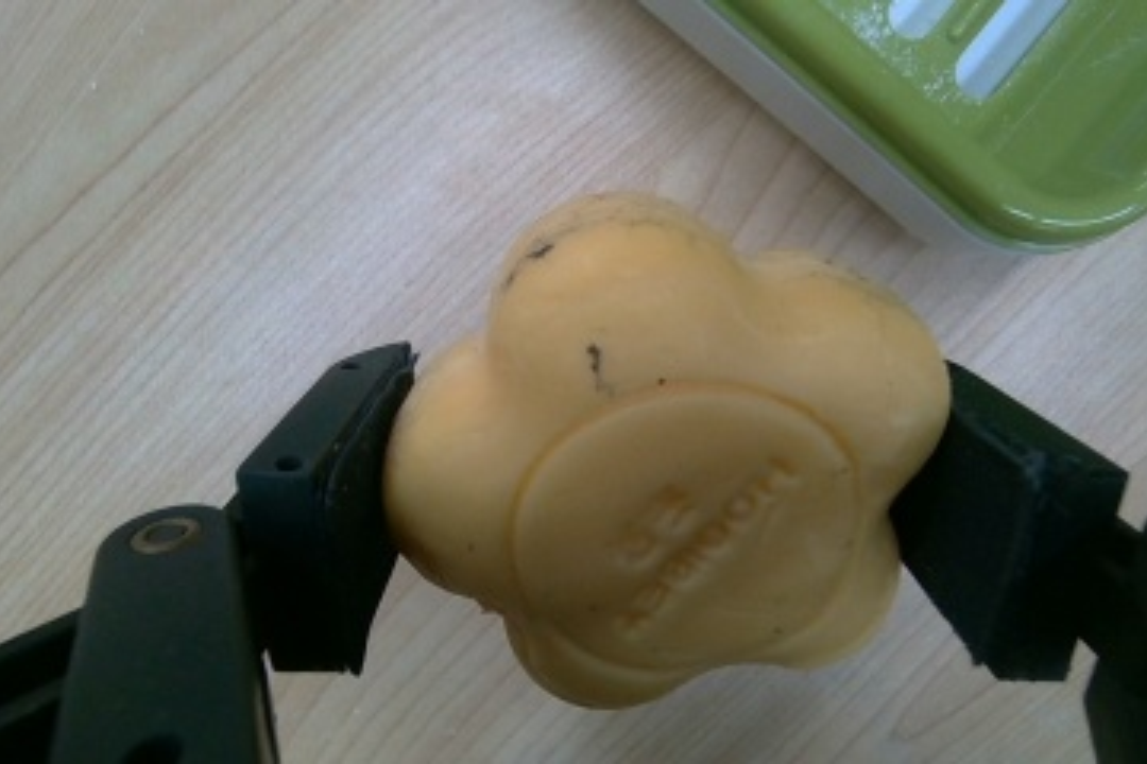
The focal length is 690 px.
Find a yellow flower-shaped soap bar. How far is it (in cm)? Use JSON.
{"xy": [657, 450], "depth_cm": 6.5}
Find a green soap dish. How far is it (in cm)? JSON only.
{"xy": [1021, 119], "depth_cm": 12.9}
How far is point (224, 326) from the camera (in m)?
0.146
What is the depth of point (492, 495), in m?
0.069
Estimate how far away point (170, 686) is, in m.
0.051
